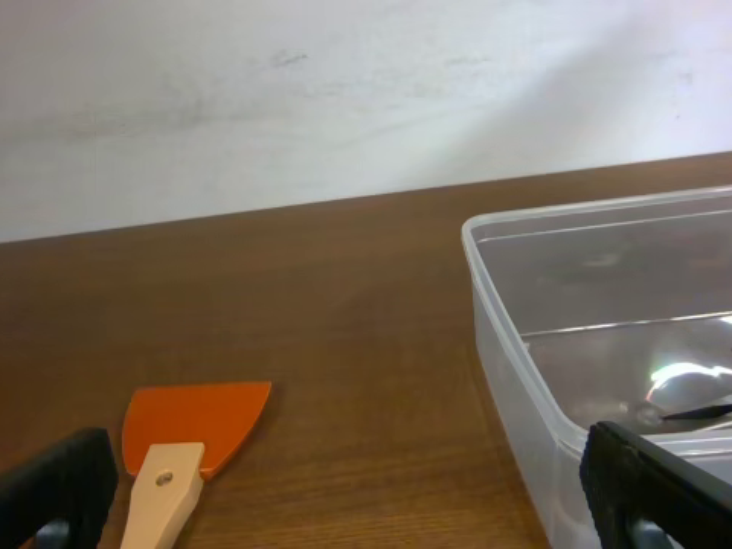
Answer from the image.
the spot at (x=86, y=223) distance from lens (centimetres) = 61.1
farther target (the spot at (x=683, y=478), the spot at (x=345, y=46)) = spot at (x=345, y=46)
the spot at (x=145, y=351) depth (from camera) (centimetres) = 40.0
camera proximity the spot at (x=383, y=278) vs the spot at (x=610, y=212) = spot at (x=610, y=212)
the spot at (x=688, y=333) depth estimate (centimetres) = 35.6
range the spot at (x=383, y=278) to the spot at (x=688, y=333) (centimetres) = 23.9
